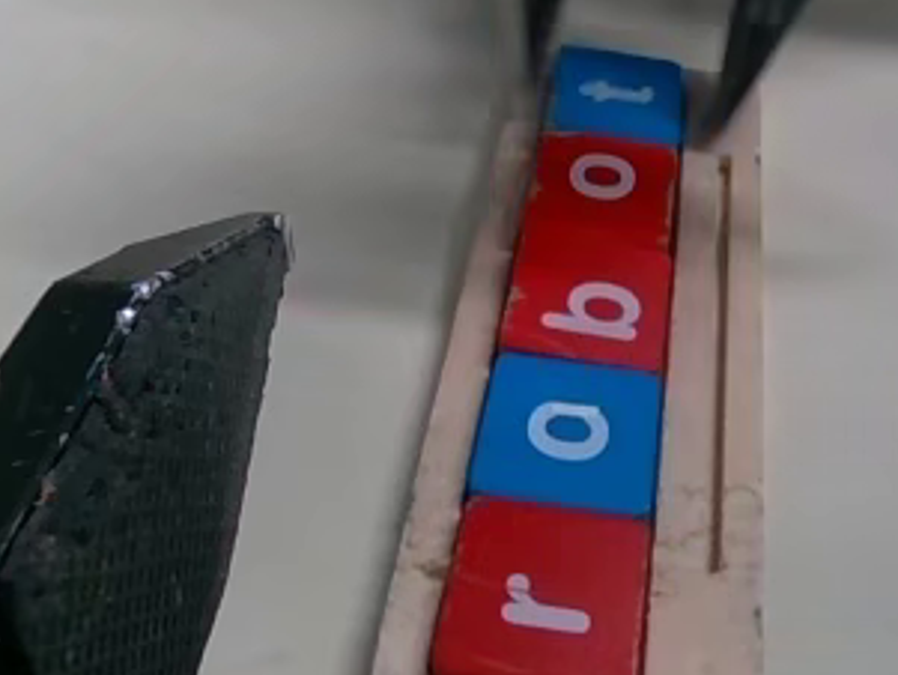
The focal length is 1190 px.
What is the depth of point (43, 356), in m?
0.069
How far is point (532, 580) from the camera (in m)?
0.199
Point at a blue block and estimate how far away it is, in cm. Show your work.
Pixel: (568, 428)
Endpoints: (482, 422), (656, 446)
Size in pixels = √((656 - 482)² + (446 - 422)²) = 176 px
True size ≈ 3.3 cm
Depth = focal length · true size / size in pixels = 1190 · 3.3 / 176 = 22.3 cm
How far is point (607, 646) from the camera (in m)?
0.192
